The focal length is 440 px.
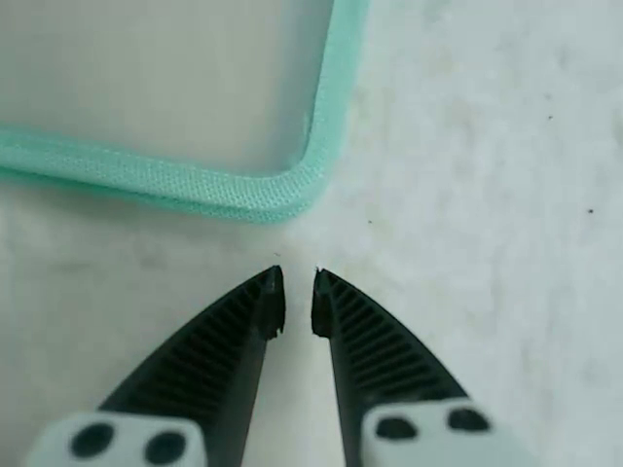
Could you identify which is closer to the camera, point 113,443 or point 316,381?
point 113,443

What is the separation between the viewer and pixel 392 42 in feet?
0.617

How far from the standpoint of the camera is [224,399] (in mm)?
90

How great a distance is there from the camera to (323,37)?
0.580ft

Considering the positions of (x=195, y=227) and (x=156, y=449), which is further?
(x=195, y=227)

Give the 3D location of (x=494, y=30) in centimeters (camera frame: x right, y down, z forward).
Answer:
(7.7, -9.1, 19.7)

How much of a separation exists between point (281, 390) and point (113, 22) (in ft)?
0.499

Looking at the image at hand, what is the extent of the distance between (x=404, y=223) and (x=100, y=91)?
4.99 inches

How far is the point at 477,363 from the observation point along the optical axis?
0.180 metres

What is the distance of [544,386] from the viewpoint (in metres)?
0.184

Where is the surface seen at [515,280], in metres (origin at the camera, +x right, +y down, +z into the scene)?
(0.082, 0.020, 0.187)

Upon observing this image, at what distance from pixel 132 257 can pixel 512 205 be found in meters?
0.156

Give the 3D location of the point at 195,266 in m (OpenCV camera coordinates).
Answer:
(-0.047, 0.012, 0.163)

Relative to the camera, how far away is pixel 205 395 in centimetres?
8.9

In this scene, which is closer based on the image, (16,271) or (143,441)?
(143,441)

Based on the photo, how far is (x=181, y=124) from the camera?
0.165 metres

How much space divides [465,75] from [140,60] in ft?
0.439

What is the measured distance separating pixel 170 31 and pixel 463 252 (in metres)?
0.146

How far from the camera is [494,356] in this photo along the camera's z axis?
0.596ft

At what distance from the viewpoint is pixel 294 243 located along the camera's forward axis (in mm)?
170

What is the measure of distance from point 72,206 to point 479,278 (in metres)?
0.160
